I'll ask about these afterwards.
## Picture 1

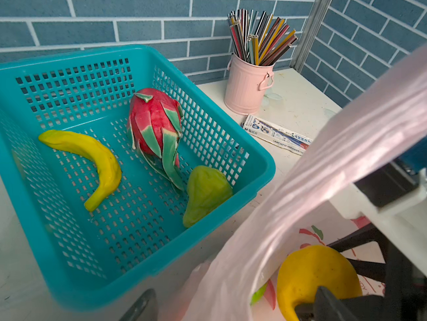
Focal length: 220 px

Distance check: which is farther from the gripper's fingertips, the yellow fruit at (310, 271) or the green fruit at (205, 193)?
The green fruit
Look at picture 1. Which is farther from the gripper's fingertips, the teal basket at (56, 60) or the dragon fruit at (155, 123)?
The teal basket
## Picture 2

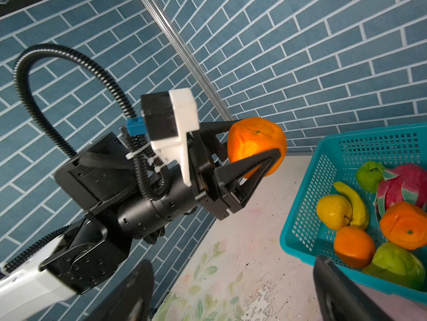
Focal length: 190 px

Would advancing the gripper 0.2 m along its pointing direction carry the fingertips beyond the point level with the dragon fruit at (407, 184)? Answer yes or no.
No
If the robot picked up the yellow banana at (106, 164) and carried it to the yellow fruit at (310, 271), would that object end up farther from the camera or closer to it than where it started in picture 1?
Closer
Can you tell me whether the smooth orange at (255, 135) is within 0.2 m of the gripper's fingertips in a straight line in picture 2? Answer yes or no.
Yes
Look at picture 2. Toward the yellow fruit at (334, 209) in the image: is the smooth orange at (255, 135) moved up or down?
Down
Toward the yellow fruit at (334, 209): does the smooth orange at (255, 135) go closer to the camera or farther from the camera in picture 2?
Farther
